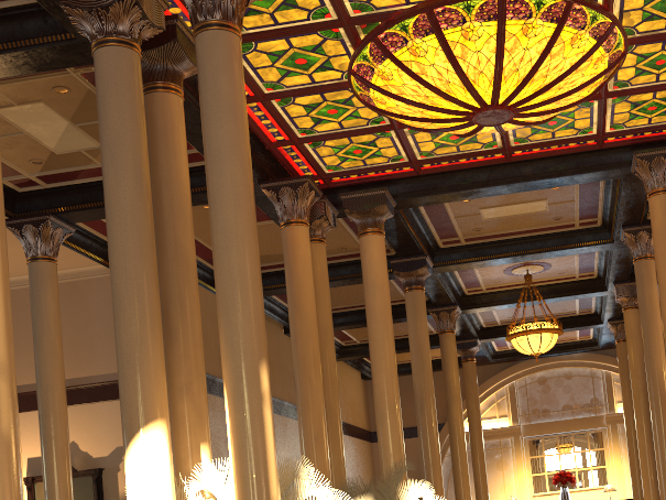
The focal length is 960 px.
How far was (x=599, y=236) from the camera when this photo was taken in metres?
16.8

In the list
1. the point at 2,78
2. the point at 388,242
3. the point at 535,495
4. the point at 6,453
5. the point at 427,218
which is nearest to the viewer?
the point at 6,453

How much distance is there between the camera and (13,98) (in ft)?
36.5

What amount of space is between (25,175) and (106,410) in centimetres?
510

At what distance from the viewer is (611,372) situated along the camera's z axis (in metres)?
27.7

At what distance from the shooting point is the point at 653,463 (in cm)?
1862

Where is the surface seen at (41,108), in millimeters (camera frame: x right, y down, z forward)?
(-3045, -1406, 11375)

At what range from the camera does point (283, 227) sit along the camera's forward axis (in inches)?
507

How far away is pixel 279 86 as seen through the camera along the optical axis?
36.4 ft

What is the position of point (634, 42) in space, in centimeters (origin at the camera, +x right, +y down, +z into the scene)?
(314, -219, 1039)

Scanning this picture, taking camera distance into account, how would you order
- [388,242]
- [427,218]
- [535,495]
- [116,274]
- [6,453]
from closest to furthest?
1. [6,453]
2. [116,274]
3. [427,218]
4. [388,242]
5. [535,495]

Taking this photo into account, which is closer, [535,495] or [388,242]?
[388,242]

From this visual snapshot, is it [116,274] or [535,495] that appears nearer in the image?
[116,274]

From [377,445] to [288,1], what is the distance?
21.2 meters

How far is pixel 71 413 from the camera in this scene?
1687 cm

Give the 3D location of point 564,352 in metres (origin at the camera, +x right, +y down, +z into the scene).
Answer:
(6.74, 2.88, 27.62)

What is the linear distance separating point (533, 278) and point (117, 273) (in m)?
13.4

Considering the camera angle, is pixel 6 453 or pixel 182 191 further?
pixel 182 191

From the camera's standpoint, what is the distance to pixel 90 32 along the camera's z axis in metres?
8.45

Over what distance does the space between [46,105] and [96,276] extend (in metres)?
6.48

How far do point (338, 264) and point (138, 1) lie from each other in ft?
32.1

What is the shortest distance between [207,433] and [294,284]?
14.5 ft

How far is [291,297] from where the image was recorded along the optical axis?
12591mm
